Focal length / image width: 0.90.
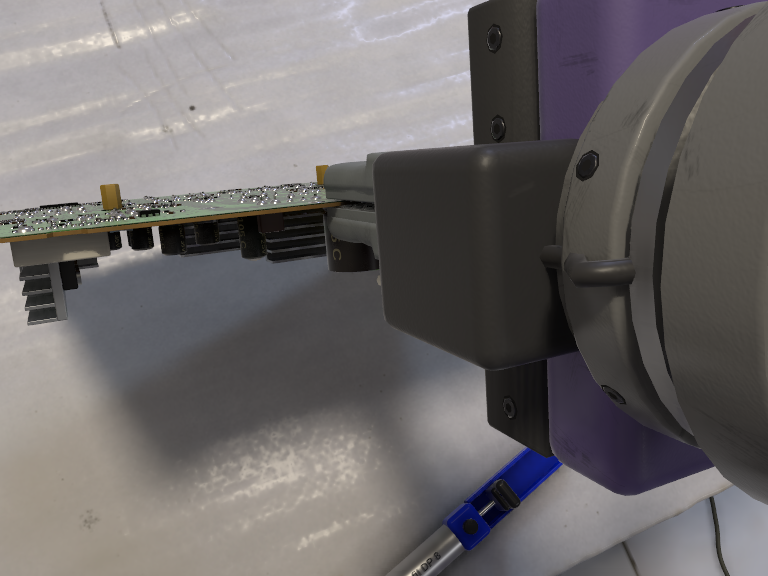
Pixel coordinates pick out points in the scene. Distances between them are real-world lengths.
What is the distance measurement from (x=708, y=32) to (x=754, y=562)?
0.973 meters

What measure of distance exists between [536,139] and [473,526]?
0.321 metres

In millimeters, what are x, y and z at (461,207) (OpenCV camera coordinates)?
(11, -11, 96)

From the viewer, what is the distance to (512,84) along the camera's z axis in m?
0.117

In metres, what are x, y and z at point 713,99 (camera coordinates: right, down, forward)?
(0.034, -0.019, 0.071)

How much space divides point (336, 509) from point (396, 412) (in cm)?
6.8

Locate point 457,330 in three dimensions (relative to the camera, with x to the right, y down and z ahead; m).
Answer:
(0.011, 0.006, 0.103)

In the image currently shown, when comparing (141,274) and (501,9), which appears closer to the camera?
(501,9)

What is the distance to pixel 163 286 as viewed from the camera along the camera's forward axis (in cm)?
44.2

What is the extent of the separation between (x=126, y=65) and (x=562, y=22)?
455 millimetres

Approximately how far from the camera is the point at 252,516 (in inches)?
15.91

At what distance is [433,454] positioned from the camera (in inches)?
16.77

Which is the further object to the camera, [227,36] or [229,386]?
[227,36]

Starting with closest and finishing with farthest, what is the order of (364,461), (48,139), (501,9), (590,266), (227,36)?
(590,266)
(501,9)
(364,461)
(48,139)
(227,36)

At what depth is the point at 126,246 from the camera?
0.448 m

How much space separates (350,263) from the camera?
0.841 feet

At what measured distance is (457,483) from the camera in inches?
16.61

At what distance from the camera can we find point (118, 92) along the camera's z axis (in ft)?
1.584

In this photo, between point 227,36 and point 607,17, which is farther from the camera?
point 227,36

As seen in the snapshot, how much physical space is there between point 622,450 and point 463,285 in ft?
0.120

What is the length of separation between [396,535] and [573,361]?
0.326m

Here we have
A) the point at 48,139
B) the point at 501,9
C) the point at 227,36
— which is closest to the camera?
the point at 501,9

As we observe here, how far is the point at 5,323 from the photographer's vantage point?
42.5 cm
